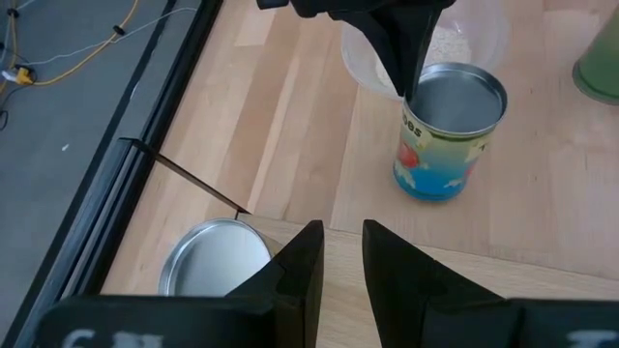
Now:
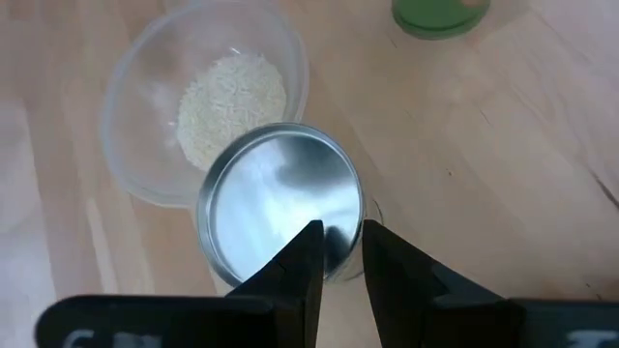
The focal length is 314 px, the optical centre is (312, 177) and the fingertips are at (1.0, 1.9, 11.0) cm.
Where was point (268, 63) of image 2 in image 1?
[467, 46]
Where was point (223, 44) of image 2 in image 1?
[451, 18]
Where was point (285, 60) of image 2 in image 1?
[483, 50]
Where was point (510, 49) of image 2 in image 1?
out of view
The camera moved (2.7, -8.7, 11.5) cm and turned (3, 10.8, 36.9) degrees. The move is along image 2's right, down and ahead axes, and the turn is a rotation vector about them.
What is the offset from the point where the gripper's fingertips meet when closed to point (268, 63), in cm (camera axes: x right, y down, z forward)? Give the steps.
In image 1: (467, 46)
Lens distortion: small, but the point shifts too little to triangulate reliably
Depth by eye ≈ 23.8 cm
Right of the camera = (x - centre x) · depth / focal length = (268 - 312) · 23.8 / 314 = -3.3 cm
Down from the camera = (y - centre y) · depth / focal length = (63 - 177) · 23.8 / 314 = -8.6 cm
Offset = (right, down, depth) - fingertips = (-3.3, -8.6, 23.8) - (1.0, 1.9, 11.0) = (-4.3, -10.5, 12.8) cm
Would the fingertips close on that exact spot? no
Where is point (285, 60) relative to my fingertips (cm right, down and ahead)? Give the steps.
In image 1: (483, 50)
Lens distortion: small, but the point shifts too little to triangulate reliably
Depth by eye ≈ 21.7 cm
Right of the camera = (x - centre x) · depth / focal length = (285 - 312) · 21.7 / 314 = -1.9 cm
Down from the camera = (y - centre y) · depth / focal length = (60 - 177) · 21.7 / 314 = -8.1 cm
Offset = (right, down, depth) - fingertips = (-1.9, -8.1, 21.7) - (1.0, 1.9, 11.0) = (-2.9, -10.0, 10.7) cm
Would the fingertips close on that exact spot? no
